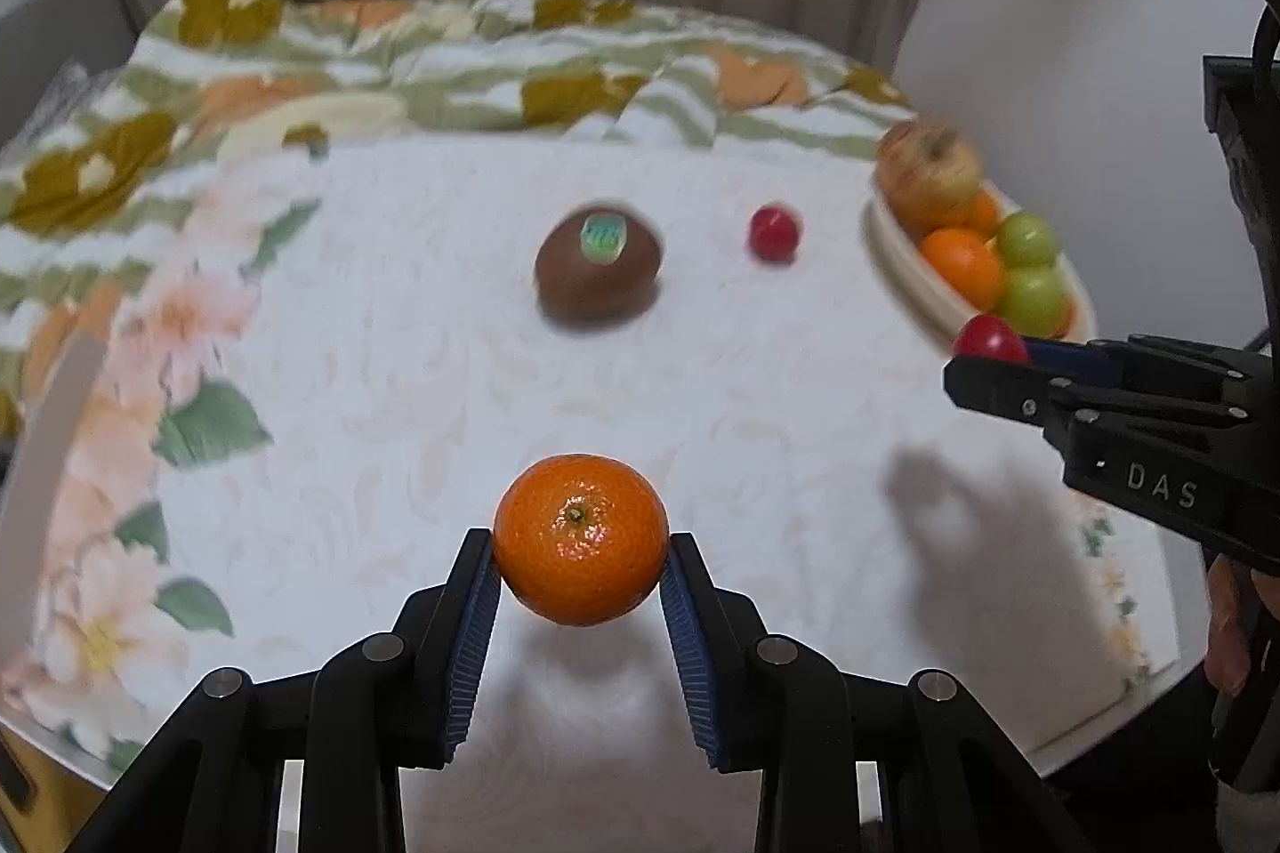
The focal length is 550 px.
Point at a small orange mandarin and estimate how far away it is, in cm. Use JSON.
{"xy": [582, 541], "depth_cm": 9.9}
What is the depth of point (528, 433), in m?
0.222
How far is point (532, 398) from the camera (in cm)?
23.1
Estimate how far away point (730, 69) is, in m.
0.764
